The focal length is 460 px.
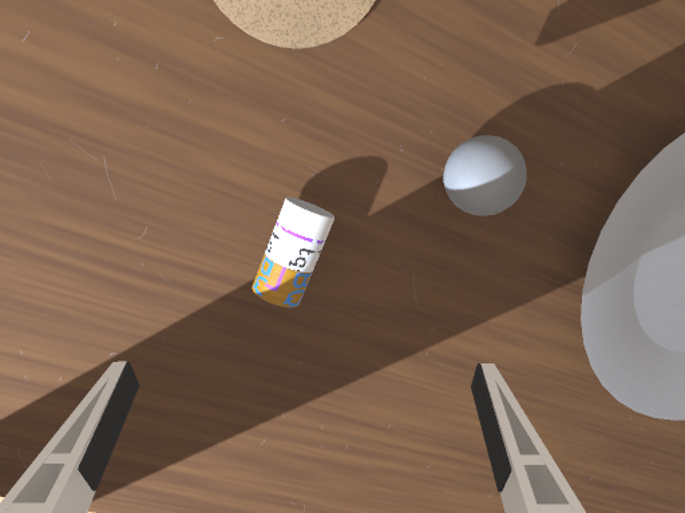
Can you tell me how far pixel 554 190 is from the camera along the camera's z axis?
265 millimetres

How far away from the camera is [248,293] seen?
0.25m

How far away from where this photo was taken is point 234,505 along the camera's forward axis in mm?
292

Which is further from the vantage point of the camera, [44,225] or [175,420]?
[175,420]

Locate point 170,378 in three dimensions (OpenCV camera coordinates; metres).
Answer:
(-0.096, 0.068, 0.258)

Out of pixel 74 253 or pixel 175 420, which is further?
pixel 175 420

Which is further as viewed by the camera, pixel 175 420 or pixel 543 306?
pixel 543 306

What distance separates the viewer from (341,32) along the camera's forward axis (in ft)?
0.71

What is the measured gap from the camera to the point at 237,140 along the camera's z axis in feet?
0.74

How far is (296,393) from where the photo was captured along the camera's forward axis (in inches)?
10.83

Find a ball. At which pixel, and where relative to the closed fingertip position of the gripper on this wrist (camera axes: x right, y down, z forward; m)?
(484, 175), offset (0.077, -0.071, 0.082)

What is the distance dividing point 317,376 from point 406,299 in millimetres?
69

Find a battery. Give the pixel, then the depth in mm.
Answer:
(292, 253), 222 mm

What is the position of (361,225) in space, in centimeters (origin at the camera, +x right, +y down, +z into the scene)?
(1.0, -1.7, 25.1)

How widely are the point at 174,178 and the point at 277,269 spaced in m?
0.07

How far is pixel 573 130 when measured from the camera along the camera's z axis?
256 millimetres

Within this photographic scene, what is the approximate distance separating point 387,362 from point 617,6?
229 millimetres

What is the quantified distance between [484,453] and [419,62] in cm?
25.3

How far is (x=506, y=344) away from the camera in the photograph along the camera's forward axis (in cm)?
29.1
